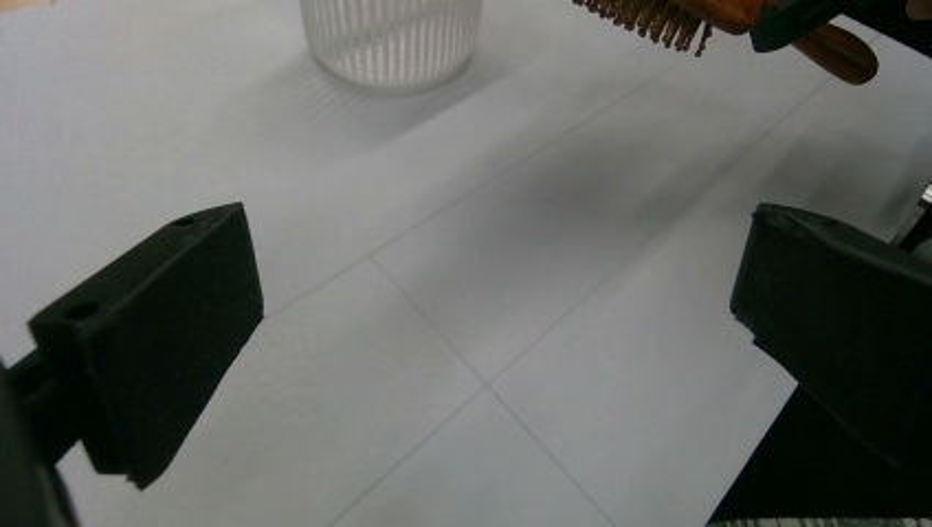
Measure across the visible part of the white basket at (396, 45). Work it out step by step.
Physical size ≈ 11.0 cm
Opposite edges: (311, 45), (473, 45)
Size in the image = 473 − 311 = 162 px
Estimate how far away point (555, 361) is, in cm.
23.9
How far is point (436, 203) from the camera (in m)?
0.282
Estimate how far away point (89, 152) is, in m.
0.264
